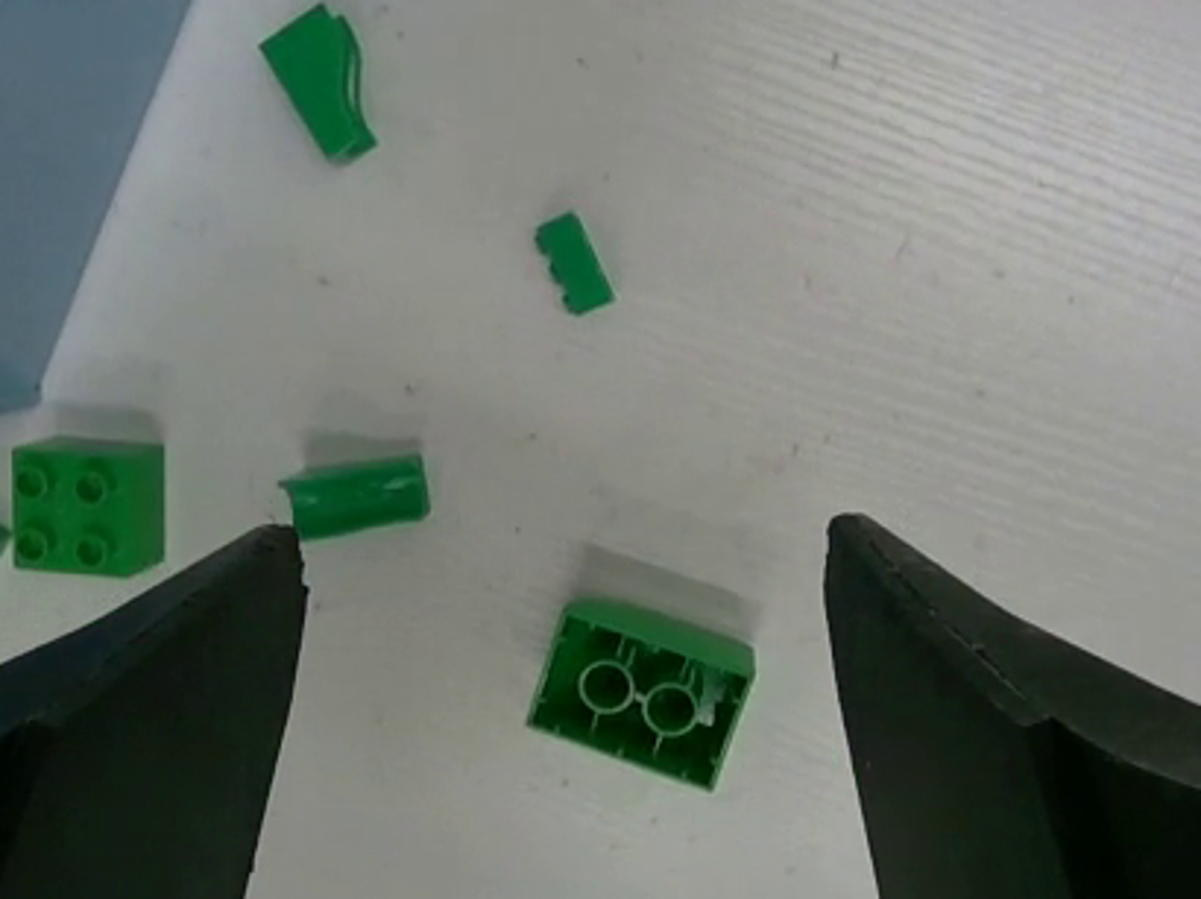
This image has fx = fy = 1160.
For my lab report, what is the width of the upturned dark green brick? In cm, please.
around 4.7 cm
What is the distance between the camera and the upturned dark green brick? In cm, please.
around 27.7 cm
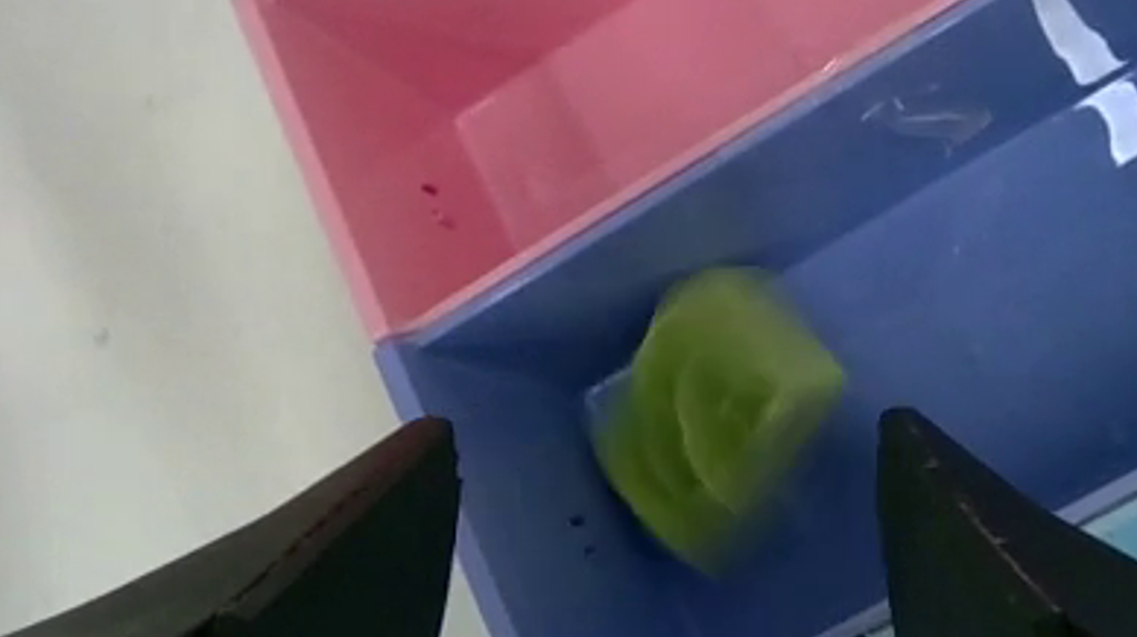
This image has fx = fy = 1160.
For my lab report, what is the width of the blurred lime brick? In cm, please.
around 3.7 cm
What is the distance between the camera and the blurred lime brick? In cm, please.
around 20.7 cm
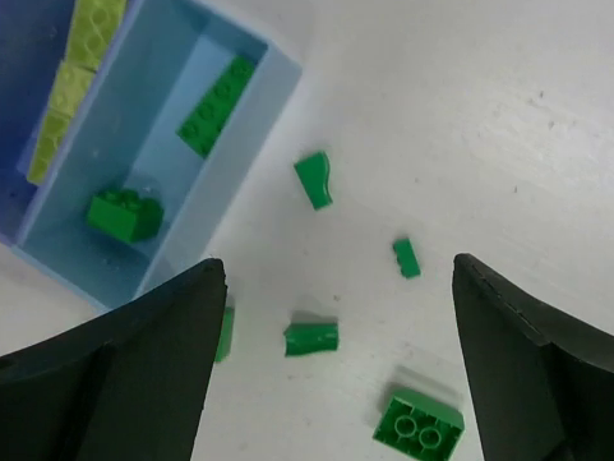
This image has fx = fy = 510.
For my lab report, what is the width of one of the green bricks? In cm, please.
around 4.7 cm
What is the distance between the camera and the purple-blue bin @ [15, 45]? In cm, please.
around 29.0 cm
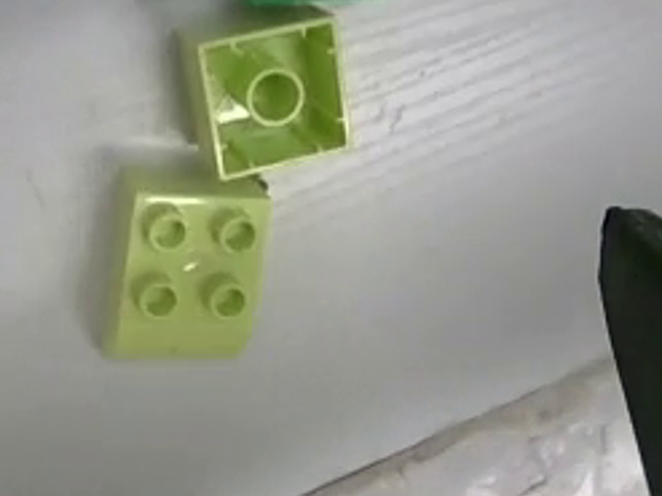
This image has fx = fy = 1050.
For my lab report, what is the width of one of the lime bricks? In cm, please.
around 3.4 cm
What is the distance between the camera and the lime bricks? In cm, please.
around 23.7 cm
